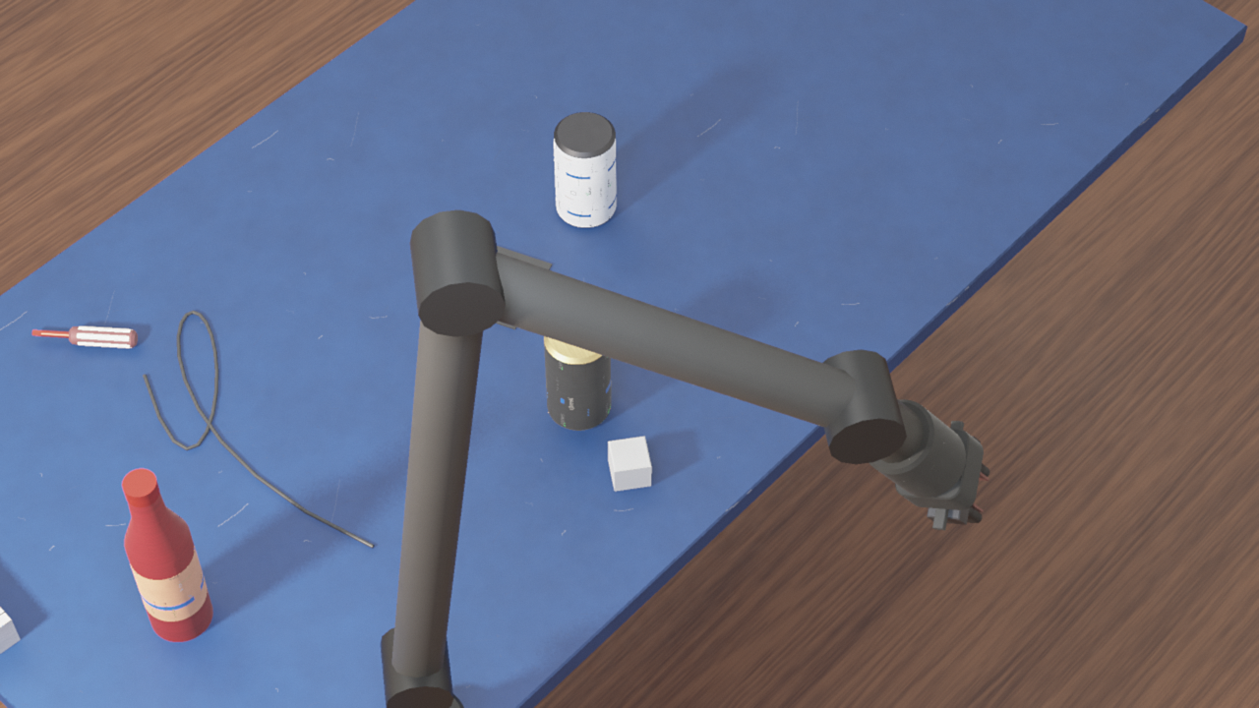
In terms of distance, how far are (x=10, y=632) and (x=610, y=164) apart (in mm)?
777

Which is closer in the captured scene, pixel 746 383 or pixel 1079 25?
pixel 746 383

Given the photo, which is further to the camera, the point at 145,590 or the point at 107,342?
the point at 107,342

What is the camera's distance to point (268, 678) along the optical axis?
206.5 cm

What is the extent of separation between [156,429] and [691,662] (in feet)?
2.924

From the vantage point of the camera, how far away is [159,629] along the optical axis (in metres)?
2.076

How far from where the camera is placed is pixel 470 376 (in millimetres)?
1560

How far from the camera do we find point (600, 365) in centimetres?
215.6

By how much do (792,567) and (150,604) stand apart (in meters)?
1.113

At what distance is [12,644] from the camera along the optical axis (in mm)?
2083

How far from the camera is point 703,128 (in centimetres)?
248.6

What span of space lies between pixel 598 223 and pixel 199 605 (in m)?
0.626

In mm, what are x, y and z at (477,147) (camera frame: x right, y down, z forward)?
(-171, -234, 2468)

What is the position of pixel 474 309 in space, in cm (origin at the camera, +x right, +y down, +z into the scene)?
(-10.5, -3.0, 147.6)

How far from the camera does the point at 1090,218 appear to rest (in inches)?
129.82

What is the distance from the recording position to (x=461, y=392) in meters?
1.569

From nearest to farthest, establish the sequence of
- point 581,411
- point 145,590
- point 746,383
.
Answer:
1. point 746,383
2. point 145,590
3. point 581,411
